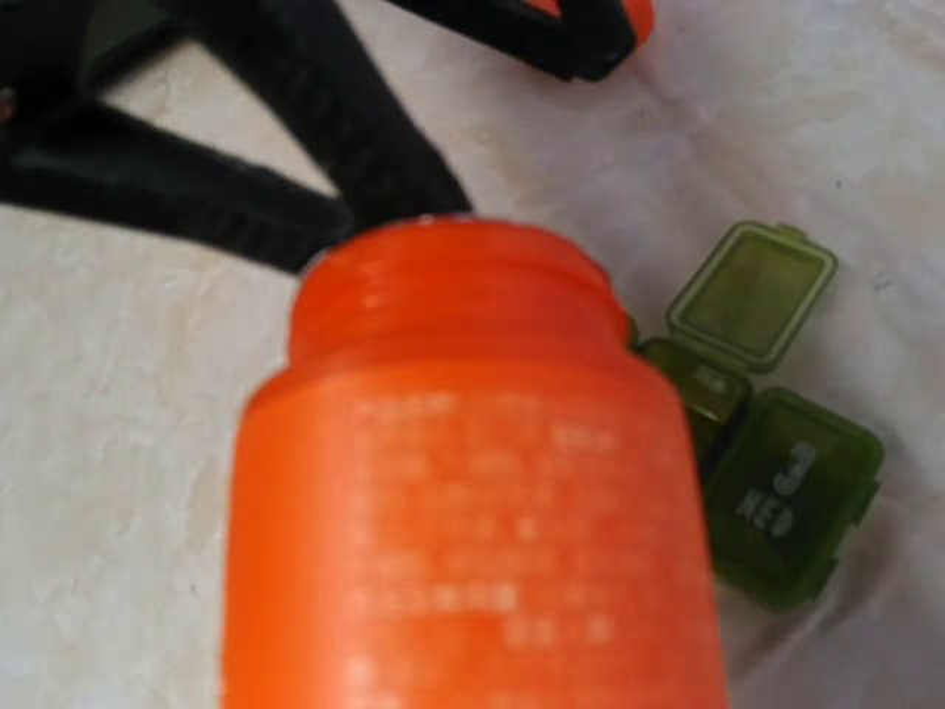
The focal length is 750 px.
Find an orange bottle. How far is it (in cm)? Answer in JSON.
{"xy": [467, 520], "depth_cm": 5.7}
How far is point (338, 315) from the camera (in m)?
0.08
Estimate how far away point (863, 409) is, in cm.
16.5
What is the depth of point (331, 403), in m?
0.07
